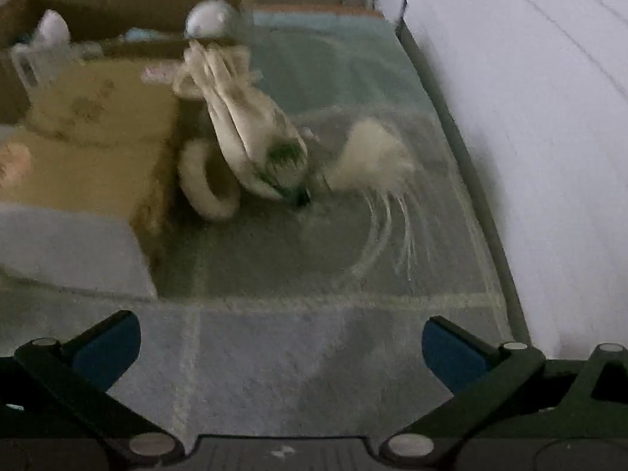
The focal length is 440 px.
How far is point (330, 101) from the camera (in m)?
0.308
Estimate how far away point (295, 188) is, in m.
0.229
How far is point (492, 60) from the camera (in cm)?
25.0
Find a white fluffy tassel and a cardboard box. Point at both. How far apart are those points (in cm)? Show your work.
White fluffy tassel: pixel (374, 159), depth ≈ 22.3 cm
Cardboard box: pixel (73, 206), depth ≈ 16.3 cm
Gap across the image ≈ 13.4 cm
Depth gap = 22.3 - 16.3 = 6.0 cm
Straight-line distance = √(gap across the image² + depth gap²) = √(13.4² + 6.0²) = 14.7 cm
